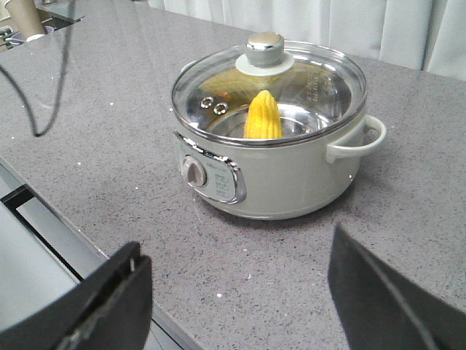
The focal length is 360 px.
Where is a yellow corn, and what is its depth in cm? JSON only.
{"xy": [263, 117], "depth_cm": 47.0}
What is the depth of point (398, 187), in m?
0.481
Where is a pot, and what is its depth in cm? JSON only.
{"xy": [269, 175], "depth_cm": 38.2}
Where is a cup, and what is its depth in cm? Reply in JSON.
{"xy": [25, 18], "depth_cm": 112.0}
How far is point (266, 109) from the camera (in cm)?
48.5
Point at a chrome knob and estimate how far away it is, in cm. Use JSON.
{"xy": [264, 44], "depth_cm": 40.3}
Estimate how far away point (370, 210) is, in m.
0.457
